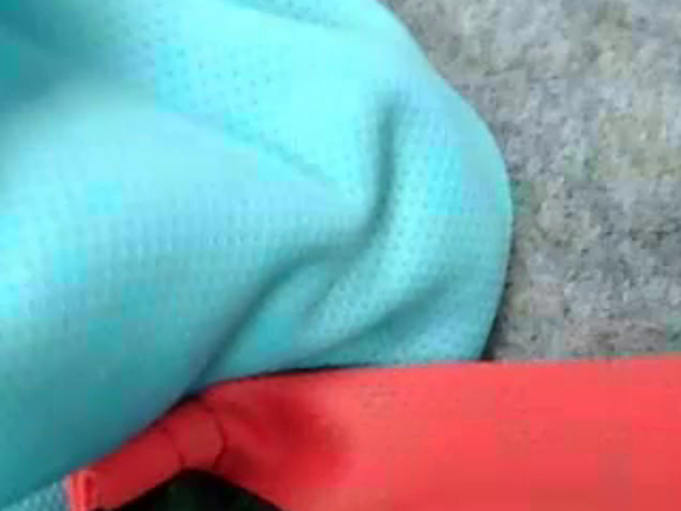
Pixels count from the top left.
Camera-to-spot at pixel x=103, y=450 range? 0.111 m
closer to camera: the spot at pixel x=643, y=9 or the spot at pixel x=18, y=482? the spot at pixel x=18, y=482
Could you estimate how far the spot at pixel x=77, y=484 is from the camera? 0.117 m
